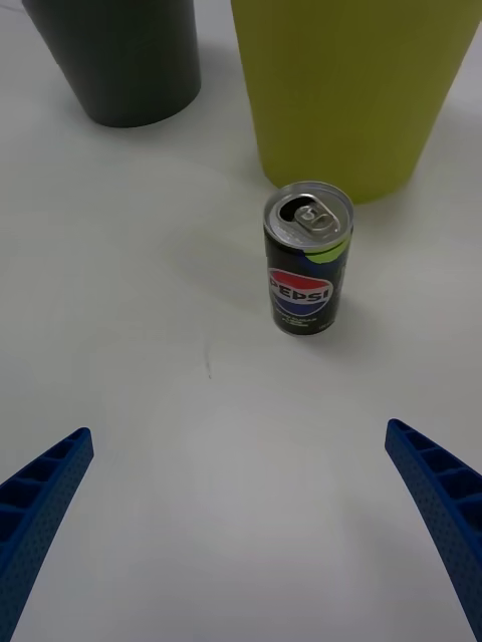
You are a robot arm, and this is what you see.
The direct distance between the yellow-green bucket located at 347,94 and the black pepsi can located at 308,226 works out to 11.9 centimetres.
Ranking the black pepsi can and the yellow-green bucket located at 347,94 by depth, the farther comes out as the yellow-green bucket.
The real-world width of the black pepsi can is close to 4.7 centimetres.
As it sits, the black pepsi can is 9.9 centimetres tall.
